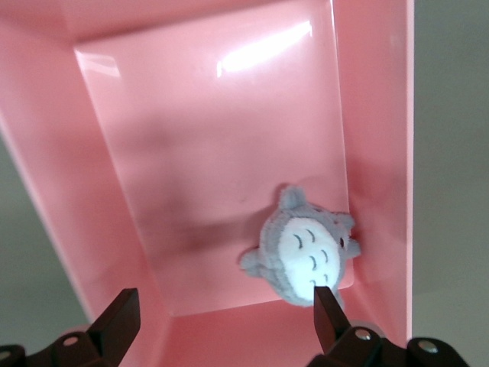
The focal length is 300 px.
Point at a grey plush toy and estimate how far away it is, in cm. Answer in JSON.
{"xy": [302, 252], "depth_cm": 23.6}
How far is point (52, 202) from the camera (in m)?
0.198
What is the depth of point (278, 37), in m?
0.244
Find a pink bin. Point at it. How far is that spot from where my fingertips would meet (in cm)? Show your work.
Where the fingertips would meet: pixel (226, 292), depth ≈ 16.4 cm
Pink bin: pixel (158, 120), depth ≈ 26.5 cm
Forward = object depth − fingertip depth = 26.5 − 16.4 = 10.1 cm
Right of the fingertips ≈ -6.8 cm
Down from the fingertips ≈ -11.8 cm
Distance = √(forward² + right² + down²) = √(10.1² + (-6.8)² + (-11.8)²) = 17.0 cm
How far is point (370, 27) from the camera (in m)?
0.196
